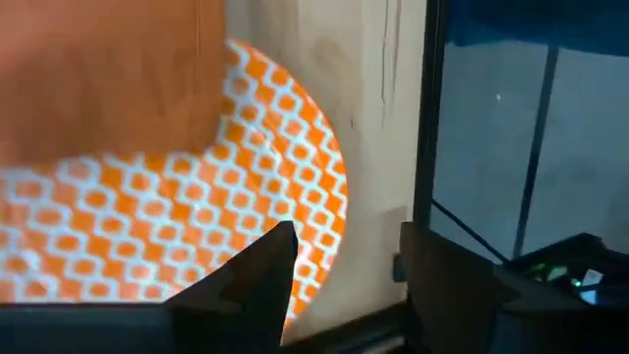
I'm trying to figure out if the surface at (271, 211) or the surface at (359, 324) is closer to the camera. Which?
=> surface at (271, 211)
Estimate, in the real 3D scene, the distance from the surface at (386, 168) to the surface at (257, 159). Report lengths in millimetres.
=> 114
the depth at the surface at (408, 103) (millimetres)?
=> 255
